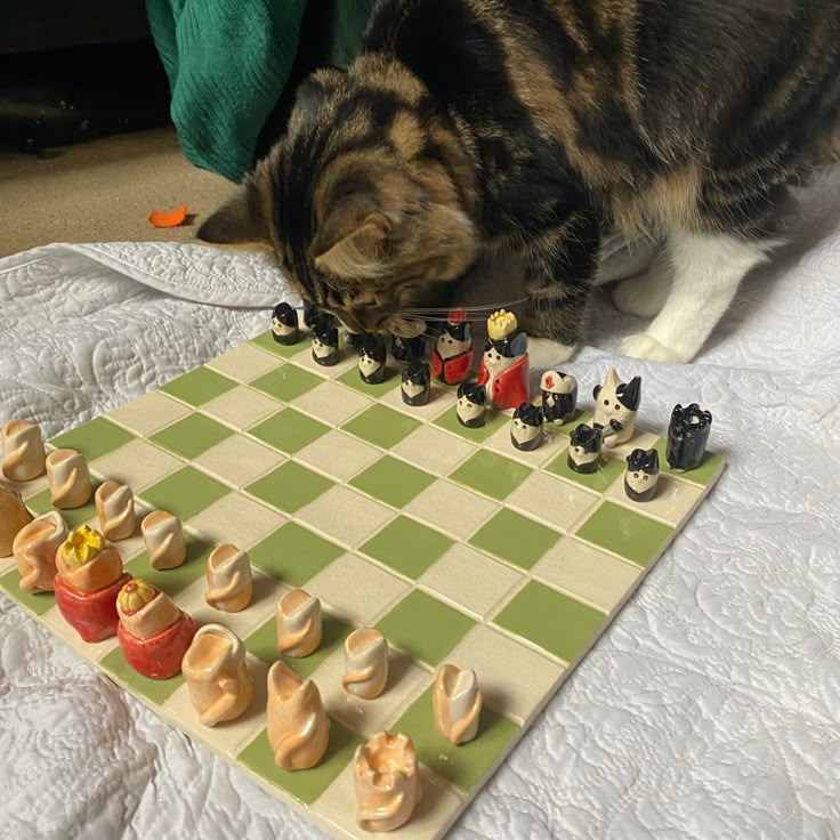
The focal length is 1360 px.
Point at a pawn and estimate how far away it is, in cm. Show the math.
Location: (298, 623)
Opposite edges: (298, 589), (298, 657)
Span in pixels = 657 − 589 = 68 px
Actual span ≈ 2.8 cm
Depth = focal length × actual span / span in pixels = 1360 × 2.8 / 68 = 56.0 cm
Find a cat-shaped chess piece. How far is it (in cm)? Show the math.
Location: (616, 408)
Opposite edges: (612, 446), (614, 369)
Span in pixels = √((614 − 612)² + (446 − 369)²) = 77 px
Actual span ≈ 3.9 cm
Depth = focal length × actual span / span in pixels = 1360 × 3.9 / 77 = 68.9 cm
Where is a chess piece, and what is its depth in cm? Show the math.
Location: (89, 583)
Opposite edges: (82, 525), (95, 640)
Span in pixels = √((95 − 82)² + (640 − 525)²) = 116 px
Actual span ≈ 4.9 cm
Depth = focal length × actual span / span in pixels = 1360 × 4.9 / 116 = 57.4 cm
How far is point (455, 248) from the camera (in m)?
0.717
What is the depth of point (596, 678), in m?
0.581
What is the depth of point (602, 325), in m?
0.846
